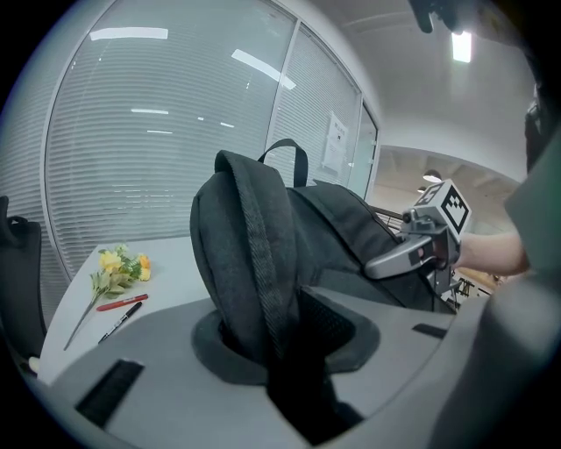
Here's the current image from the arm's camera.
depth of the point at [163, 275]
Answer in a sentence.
I'd estimate 29.6 cm.
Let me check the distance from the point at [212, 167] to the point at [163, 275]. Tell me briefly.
47.9 cm
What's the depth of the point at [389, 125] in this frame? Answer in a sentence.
It's roughly 166.3 cm from the lens.
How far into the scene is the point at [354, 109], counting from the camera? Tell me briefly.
Roughly 107.0 cm from the viewpoint.
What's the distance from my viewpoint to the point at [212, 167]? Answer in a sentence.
It's roughly 53.7 cm from the lens.
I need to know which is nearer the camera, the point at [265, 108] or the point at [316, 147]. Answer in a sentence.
The point at [265, 108] is nearer.
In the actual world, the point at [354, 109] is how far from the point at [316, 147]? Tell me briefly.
Estimated: 87.8 cm.
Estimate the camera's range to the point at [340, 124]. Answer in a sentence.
I'd estimate 98.4 cm.
